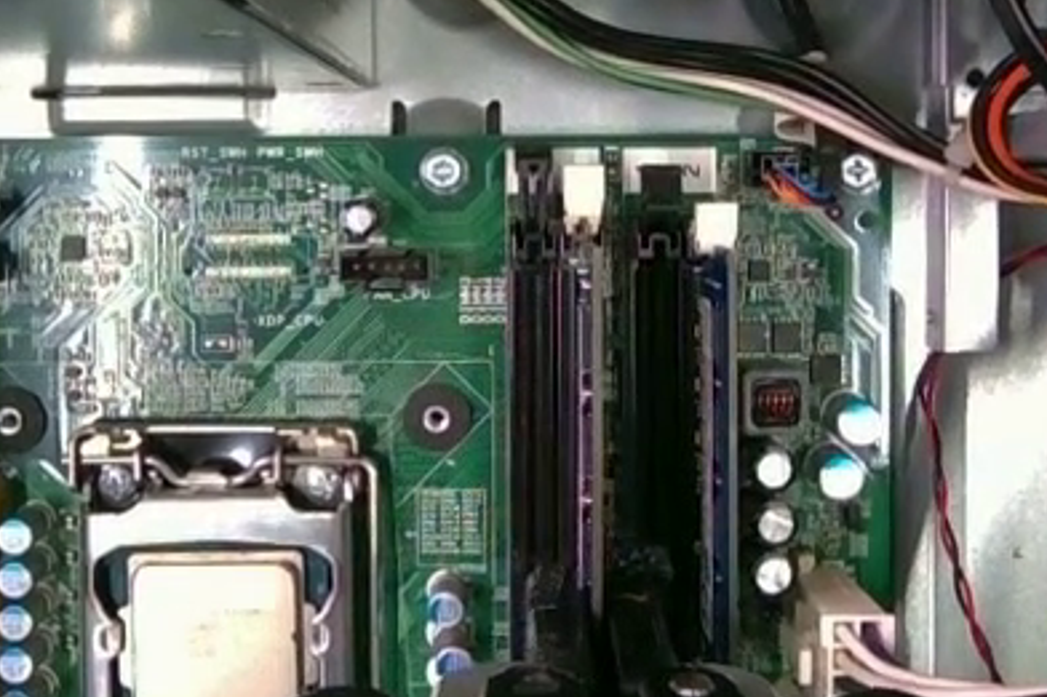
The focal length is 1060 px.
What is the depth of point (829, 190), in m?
0.185
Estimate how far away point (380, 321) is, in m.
0.186
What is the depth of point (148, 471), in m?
0.182
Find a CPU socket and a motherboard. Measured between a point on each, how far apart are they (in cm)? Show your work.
CPU socket: at (231, 535), depth ~ 18.0 cm
Motherboard: at (89, 449), depth ~ 18.3 cm
Gap across the image ~ 2.9 cm
Depth gap = 18.3 - 18.0 = 0.3 cm
Distance = sqrt(gap across the image**2 + depth gap**2) = sqrt(2.9**2 + 0.3**2) = 2.9 cm
